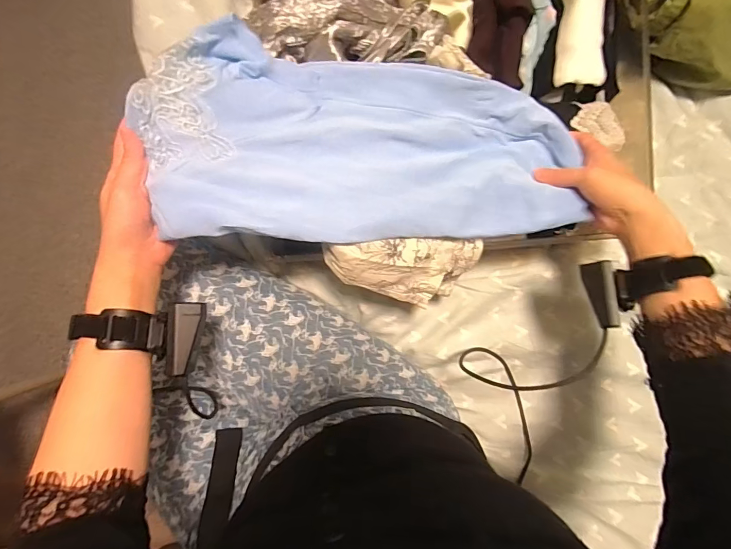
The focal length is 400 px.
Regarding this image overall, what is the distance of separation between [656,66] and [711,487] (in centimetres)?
55.8

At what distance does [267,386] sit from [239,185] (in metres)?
0.264

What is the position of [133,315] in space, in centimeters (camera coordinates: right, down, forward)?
(-20.7, 3.7, 35.8)

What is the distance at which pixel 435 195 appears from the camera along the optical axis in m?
0.426

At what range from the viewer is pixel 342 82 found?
41.2cm

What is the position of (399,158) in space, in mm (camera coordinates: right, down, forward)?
(35, -121, 417)

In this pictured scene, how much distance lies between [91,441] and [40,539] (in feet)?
0.213

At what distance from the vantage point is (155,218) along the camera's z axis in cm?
36.3

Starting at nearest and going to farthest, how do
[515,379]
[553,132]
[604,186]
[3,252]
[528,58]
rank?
[604,186]
[553,132]
[528,58]
[515,379]
[3,252]

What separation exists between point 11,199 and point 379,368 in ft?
4.683

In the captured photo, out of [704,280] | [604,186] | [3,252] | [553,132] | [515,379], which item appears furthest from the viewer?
[3,252]

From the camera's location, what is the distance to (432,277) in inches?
18.20

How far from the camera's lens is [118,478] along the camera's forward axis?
0.315 m

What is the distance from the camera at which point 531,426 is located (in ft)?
1.938

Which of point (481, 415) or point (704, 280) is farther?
point (481, 415)

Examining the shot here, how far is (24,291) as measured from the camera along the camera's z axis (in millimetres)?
1324

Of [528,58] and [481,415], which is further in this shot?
[481,415]

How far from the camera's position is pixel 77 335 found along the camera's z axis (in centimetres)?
34.9

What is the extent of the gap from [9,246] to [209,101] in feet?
4.473

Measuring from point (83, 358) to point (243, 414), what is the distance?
261mm

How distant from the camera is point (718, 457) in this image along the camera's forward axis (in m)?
0.291

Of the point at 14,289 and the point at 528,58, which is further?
the point at 14,289

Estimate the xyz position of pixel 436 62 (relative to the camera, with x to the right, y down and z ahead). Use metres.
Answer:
(0.077, -0.229, 0.432)
